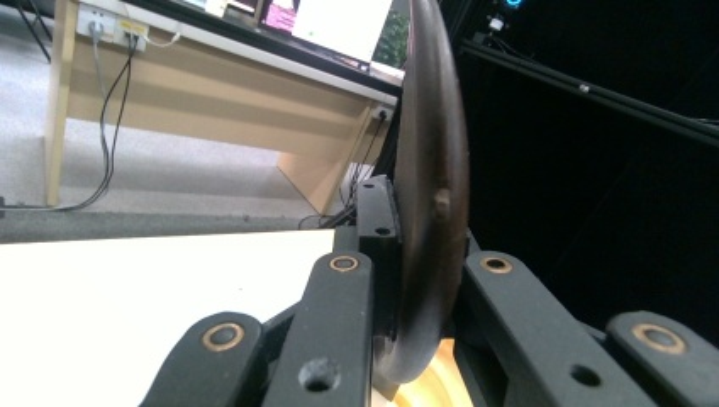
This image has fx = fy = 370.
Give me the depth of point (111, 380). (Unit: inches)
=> 8.2
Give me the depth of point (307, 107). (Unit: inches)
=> 64.1
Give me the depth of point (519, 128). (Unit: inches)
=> 48.0
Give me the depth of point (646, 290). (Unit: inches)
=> 38.4
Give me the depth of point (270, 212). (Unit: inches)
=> 71.6
